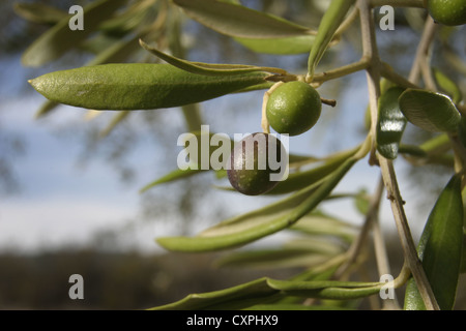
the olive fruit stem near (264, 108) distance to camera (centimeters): 18
